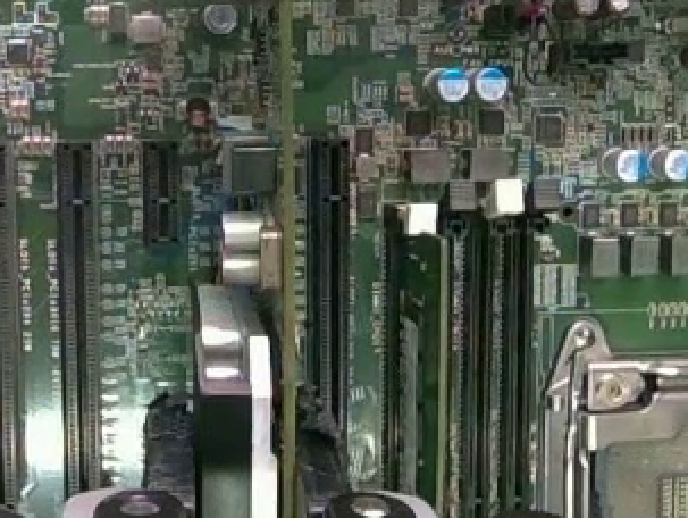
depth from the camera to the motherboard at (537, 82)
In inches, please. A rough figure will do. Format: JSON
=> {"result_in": 9}
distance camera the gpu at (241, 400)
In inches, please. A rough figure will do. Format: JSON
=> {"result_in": 5}
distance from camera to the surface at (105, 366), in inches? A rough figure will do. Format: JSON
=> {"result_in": 9}
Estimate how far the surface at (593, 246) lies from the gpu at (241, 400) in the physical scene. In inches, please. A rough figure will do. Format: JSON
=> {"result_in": 5}
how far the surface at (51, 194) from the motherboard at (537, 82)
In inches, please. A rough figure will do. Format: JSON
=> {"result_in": 5}
